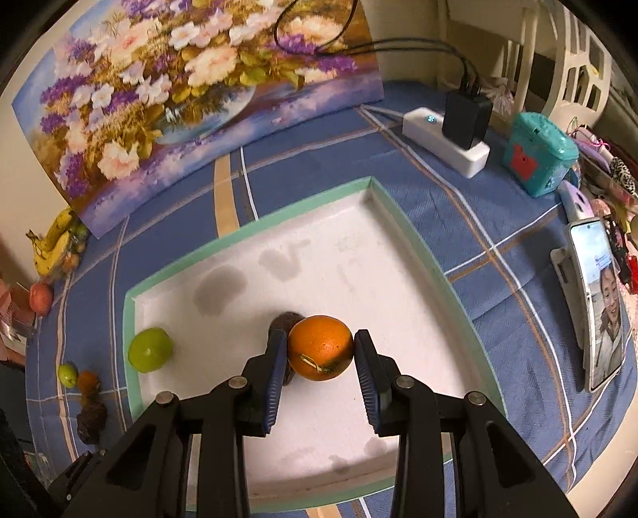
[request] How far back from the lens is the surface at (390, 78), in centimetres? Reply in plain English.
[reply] The range from the camera to the surface at (390, 78) is 36.9 centimetres.
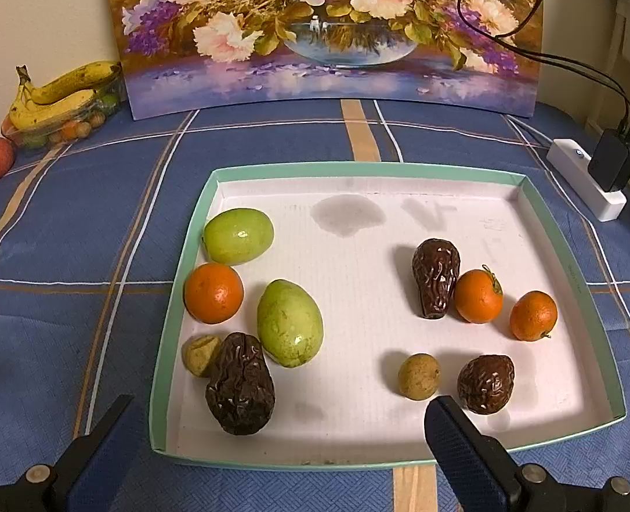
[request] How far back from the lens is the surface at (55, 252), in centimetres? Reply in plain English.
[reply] The range from the camera to the surface at (55, 252) is 27.8 centimetres.
